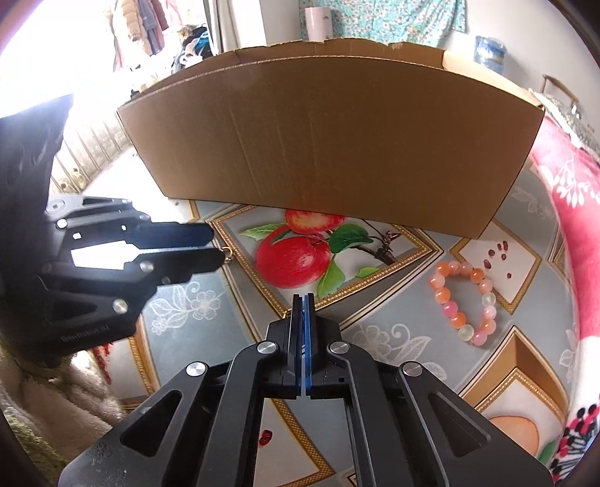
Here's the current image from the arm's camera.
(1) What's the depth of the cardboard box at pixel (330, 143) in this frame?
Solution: About 4.6 inches
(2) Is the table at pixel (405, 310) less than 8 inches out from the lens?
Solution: Yep
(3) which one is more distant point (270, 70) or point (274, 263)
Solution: Point (274, 263)
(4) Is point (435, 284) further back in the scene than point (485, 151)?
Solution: Yep
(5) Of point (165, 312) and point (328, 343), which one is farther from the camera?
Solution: Point (165, 312)
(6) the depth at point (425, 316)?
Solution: About 4.7 inches
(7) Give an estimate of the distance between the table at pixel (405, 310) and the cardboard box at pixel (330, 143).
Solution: About 4.1 inches
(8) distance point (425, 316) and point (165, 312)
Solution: About 6.8 inches
